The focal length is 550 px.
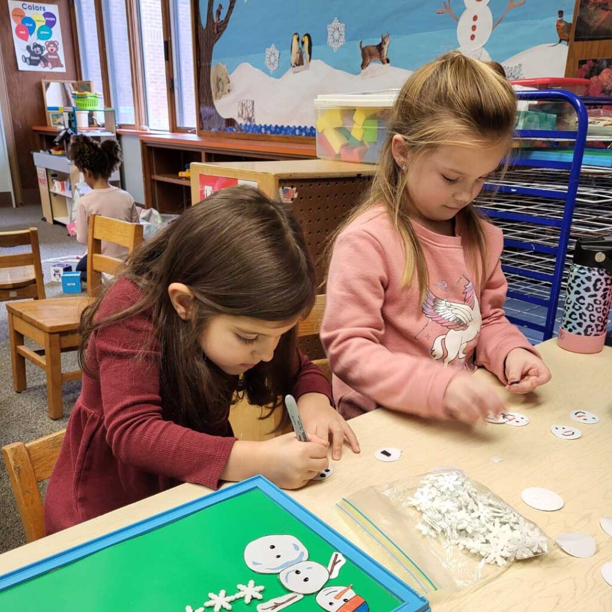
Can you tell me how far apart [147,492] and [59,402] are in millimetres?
1369

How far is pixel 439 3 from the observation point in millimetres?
2111

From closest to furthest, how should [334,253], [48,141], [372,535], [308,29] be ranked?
[372,535], [334,253], [308,29], [48,141]

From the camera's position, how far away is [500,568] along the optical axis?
1.63 ft

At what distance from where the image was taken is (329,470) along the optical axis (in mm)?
646

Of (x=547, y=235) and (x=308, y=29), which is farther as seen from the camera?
(x=308, y=29)

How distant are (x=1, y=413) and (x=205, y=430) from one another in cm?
156

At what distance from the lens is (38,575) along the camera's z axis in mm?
440

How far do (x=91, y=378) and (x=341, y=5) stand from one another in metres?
2.41

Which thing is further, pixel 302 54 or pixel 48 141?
pixel 48 141

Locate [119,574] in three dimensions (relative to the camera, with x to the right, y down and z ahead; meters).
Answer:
(-0.15, 0.22, 0.45)

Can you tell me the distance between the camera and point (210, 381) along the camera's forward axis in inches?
29.9

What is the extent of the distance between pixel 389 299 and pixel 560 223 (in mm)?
463

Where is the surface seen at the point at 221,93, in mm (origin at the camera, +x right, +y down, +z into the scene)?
(-556, -1396, 3598)

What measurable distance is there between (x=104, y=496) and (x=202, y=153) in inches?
115

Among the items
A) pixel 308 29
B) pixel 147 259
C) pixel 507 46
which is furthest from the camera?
pixel 308 29

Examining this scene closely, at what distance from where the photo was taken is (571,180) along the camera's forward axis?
1.09 metres

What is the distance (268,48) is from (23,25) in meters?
3.97

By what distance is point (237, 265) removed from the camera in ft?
2.20

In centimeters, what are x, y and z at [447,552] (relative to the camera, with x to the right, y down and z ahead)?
(13, 23, 51)

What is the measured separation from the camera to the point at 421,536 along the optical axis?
0.53m

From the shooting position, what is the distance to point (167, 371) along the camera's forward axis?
741mm

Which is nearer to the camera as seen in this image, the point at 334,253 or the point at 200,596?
the point at 200,596
